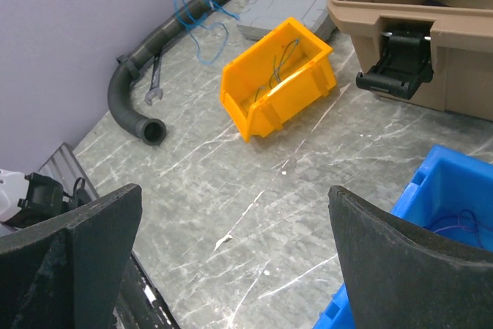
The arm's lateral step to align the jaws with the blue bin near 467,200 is 21.7 cm right.
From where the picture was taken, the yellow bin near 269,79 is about 56.9 cm away.
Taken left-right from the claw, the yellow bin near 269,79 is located 4.6 cm right.
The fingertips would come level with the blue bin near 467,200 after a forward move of 7.8 cm.
